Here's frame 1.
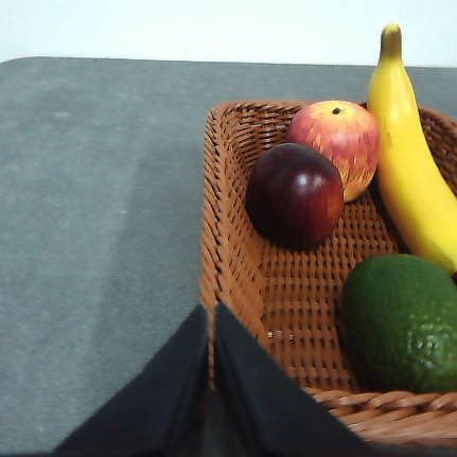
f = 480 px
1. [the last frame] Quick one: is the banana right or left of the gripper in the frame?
right
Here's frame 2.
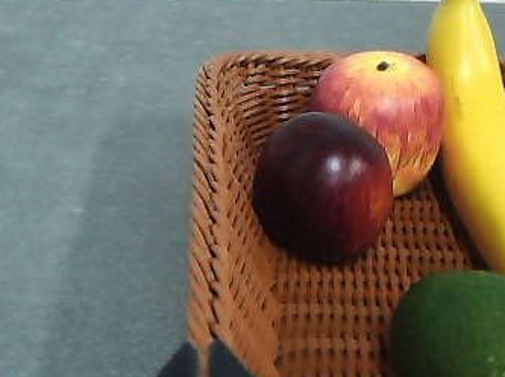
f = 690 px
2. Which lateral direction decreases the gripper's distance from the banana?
right
